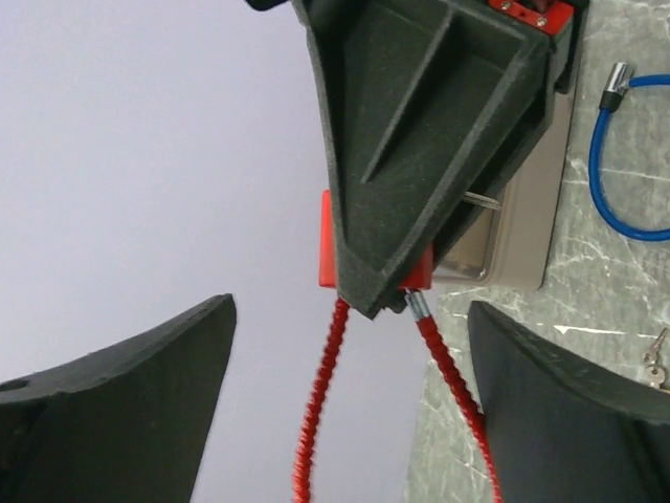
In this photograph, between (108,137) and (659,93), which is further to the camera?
(108,137)

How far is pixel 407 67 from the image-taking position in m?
0.12

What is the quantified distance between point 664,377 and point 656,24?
0.44 meters

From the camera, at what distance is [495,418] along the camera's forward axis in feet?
0.36

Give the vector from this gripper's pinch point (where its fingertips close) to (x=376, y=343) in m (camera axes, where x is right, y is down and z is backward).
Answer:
(0.068, 0.141, -0.636)

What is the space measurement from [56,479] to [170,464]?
0.04 meters

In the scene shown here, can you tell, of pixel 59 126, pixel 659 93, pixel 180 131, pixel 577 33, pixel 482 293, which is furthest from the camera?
pixel 482 293

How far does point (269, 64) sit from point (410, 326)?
19.86 inches

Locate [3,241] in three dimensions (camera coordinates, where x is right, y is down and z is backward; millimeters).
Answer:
(-413, -12, -596)

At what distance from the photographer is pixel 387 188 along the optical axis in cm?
12.3

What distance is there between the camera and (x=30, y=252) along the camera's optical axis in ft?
1.99

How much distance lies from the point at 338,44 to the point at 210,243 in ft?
1.94

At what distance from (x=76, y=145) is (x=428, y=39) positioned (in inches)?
24.86

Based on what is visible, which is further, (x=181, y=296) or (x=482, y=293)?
(x=482, y=293)

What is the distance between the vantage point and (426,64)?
0.374ft

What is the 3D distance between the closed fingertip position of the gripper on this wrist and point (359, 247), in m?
0.03

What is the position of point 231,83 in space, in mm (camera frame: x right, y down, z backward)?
(-157, -259, -711)

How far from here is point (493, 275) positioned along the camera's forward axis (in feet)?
1.85

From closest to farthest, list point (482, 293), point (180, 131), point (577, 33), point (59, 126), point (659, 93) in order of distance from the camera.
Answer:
point (577, 33)
point (659, 93)
point (59, 126)
point (180, 131)
point (482, 293)

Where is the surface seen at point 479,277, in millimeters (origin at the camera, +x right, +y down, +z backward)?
(188, 33, -573)

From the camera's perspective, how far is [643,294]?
18.83 inches

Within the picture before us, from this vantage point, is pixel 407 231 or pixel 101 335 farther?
pixel 101 335

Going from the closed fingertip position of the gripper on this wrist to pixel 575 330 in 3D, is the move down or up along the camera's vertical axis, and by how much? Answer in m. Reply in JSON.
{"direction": "down", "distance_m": 0.082}

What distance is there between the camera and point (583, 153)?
60.4 cm

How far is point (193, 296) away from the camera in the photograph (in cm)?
67.8

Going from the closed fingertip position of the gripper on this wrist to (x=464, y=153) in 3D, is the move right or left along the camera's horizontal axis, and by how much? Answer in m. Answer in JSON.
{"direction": "right", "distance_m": 0.027}
